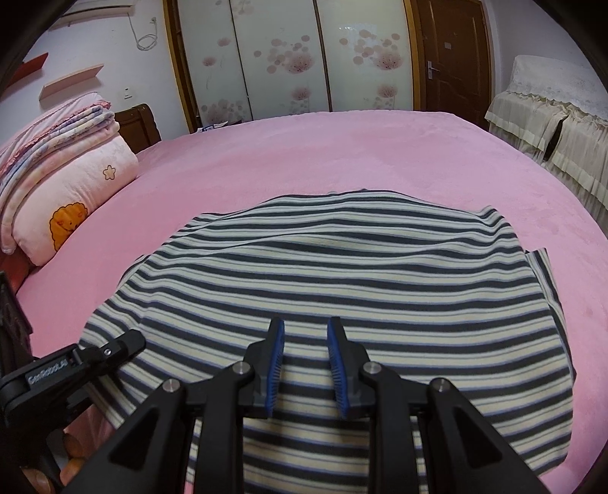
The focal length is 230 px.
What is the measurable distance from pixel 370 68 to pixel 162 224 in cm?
193.0

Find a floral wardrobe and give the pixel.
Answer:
(289, 57)

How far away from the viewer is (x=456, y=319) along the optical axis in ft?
0.487

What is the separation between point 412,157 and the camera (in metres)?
0.423

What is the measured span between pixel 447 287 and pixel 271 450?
0.597ft

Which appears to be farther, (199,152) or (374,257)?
(199,152)

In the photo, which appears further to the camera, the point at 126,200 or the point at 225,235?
the point at 126,200

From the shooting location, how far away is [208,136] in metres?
1.129

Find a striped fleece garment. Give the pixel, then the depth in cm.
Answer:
[342,274], 20.1 cm

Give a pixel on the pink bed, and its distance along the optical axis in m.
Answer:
(342, 152), 0.490 m

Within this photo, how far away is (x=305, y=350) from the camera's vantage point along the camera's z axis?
153 millimetres

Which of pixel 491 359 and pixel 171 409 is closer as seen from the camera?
pixel 171 409

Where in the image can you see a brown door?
(452, 53)

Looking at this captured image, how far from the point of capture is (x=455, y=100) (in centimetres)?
169.1

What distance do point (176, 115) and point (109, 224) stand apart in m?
1.946

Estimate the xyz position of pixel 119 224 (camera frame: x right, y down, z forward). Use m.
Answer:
(-0.451, -0.092, 0.422)

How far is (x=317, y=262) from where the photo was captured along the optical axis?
216 mm

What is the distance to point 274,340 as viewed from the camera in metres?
0.100

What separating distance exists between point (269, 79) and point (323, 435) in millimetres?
2211

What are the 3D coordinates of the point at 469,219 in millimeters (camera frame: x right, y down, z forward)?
(188, -49, 216)

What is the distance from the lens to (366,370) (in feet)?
0.245

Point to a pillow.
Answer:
(65,182)
